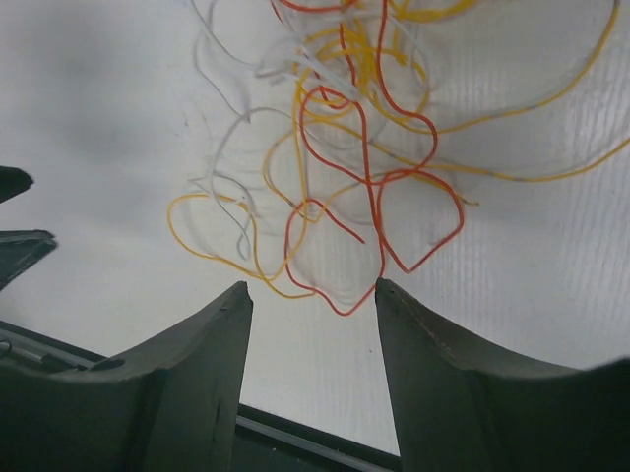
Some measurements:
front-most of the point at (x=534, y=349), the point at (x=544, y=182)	point at (x=544, y=182)
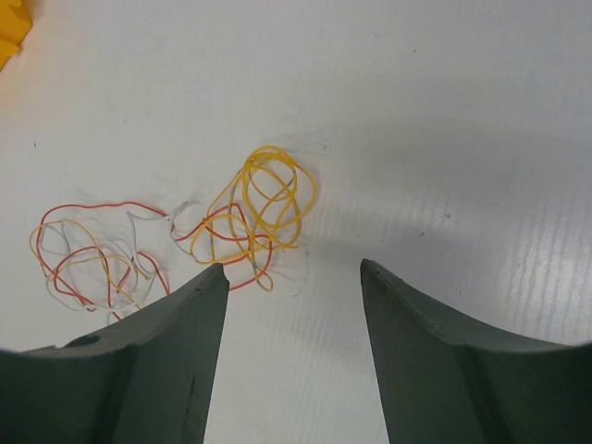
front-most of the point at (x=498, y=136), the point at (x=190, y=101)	point at (x=498, y=136)
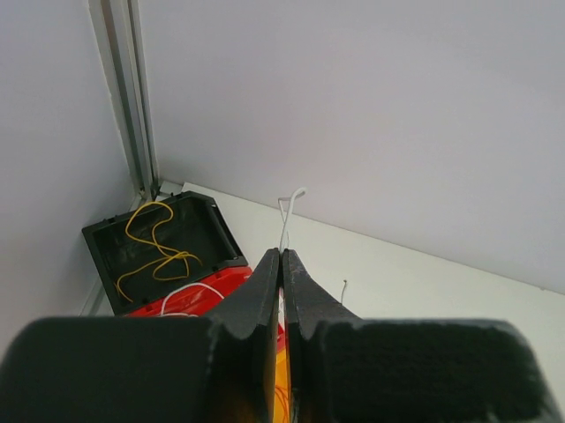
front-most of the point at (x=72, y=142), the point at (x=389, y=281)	point at (x=72, y=142)
